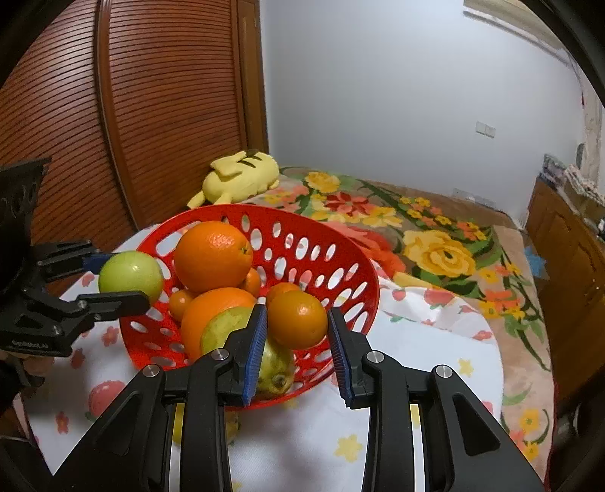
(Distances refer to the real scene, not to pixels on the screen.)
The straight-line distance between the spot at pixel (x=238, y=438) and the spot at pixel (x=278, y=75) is 234cm.
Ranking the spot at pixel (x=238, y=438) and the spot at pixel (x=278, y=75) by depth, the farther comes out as the spot at pixel (x=278, y=75).
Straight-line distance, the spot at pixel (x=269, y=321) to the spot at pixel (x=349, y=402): 6cm.
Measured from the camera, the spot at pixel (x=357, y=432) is 16cm away.
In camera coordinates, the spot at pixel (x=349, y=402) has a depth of 7cm.
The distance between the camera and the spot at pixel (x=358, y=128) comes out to 170cm.
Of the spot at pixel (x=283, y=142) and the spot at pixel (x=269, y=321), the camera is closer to the spot at pixel (x=269, y=321).
